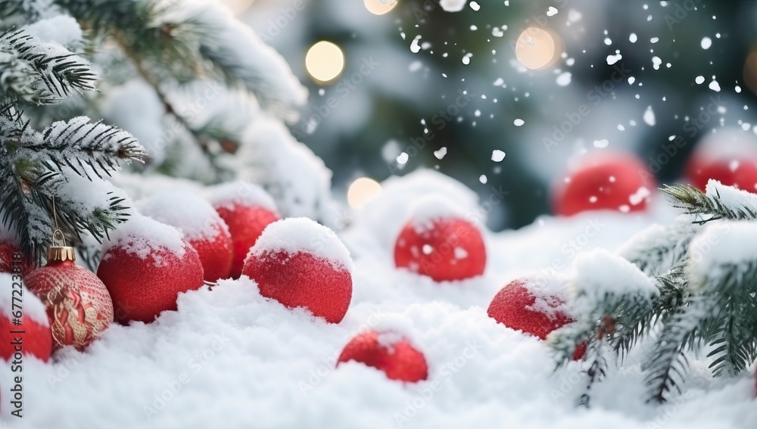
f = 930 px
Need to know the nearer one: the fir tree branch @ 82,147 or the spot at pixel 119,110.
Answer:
the fir tree branch @ 82,147
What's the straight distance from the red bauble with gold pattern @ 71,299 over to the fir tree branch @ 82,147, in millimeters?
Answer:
93 mm
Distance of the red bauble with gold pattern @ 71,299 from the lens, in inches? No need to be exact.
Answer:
23 in
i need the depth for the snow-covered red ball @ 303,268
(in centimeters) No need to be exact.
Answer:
63 cm
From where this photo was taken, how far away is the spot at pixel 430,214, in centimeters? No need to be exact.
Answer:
81 cm
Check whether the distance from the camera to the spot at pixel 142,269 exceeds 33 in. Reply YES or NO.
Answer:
NO
